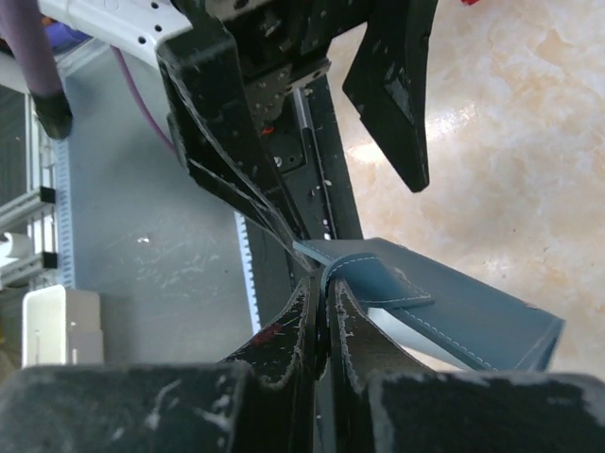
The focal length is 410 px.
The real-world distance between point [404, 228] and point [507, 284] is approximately 12.0 cm.
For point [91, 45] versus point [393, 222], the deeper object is point [91, 45].
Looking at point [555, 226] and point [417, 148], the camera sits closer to point [417, 148].
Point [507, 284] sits 38.3 cm from the camera.
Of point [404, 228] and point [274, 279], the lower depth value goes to point [404, 228].
